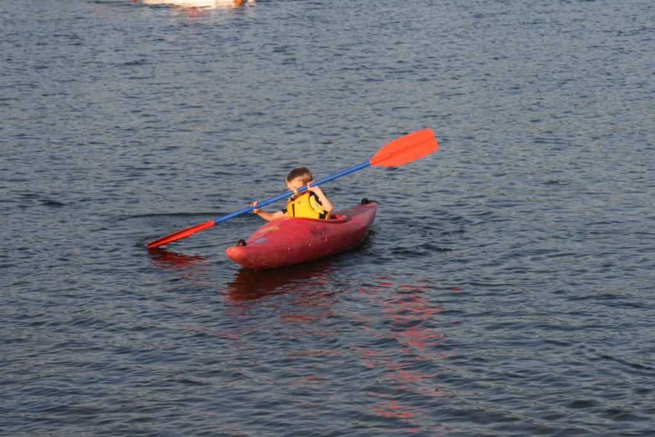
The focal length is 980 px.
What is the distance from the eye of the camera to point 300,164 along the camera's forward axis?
18.5 meters

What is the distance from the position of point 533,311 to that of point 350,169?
3.71 m

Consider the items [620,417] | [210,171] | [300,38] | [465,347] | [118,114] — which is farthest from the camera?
[300,38]

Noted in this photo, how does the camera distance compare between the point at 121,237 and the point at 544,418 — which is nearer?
the point at 544,418

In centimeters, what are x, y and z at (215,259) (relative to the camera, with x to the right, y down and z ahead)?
(-155, 57, 1367)

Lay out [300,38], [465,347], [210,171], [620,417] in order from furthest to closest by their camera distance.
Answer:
[300,38], [210,171], [465,347], [620,417]

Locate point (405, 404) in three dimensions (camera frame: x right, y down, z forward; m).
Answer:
(0.73, 1.74, 9.20)

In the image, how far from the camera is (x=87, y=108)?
23234mm

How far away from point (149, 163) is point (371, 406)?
10.7m

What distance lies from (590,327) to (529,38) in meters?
21.1

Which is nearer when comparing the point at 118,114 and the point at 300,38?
the point at 118,114

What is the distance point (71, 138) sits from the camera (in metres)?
20.7

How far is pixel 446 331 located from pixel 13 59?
72.3ft

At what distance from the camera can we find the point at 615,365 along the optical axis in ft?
32.3

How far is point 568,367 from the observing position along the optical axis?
9.88 meters

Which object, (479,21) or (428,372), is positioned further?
(479,21)

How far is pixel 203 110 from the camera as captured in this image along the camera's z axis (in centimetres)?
2320

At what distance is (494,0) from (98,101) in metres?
19.6

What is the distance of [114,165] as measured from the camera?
61.2 ft

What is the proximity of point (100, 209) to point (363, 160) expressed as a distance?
17.5 ft

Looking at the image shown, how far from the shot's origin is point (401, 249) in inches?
544

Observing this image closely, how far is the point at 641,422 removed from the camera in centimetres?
871

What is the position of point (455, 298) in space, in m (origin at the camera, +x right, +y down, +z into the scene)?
(1.55, 0.97, 11.87)
